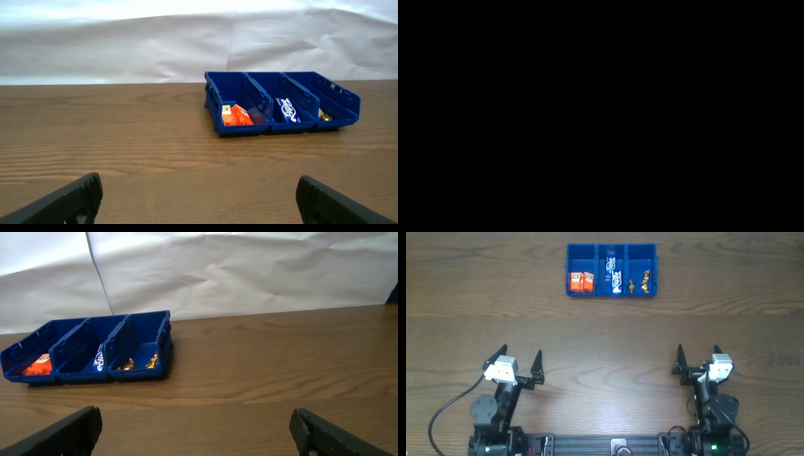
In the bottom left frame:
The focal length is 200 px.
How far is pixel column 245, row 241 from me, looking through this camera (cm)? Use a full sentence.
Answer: Pixel column 245, row 241 sits 49.4 cm from the camera.
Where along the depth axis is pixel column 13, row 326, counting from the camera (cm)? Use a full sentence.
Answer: The distance from the camera to pixel column 13, row 326 is 64.4 cm.
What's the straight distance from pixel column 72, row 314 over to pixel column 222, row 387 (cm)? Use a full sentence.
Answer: The distance separating pixel column 72, row 314 and pixel column 222, row 387 is roughly 52.0 cm.
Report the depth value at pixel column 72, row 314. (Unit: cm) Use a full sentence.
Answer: Along the camera's viewing axis, pixel column 72, row 314 is 60.8 cm out.
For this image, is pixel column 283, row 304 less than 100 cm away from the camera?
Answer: Yes.
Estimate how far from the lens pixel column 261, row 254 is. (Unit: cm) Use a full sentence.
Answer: From the lens, pixel column 261, row 254 is about 50.8 cm away.
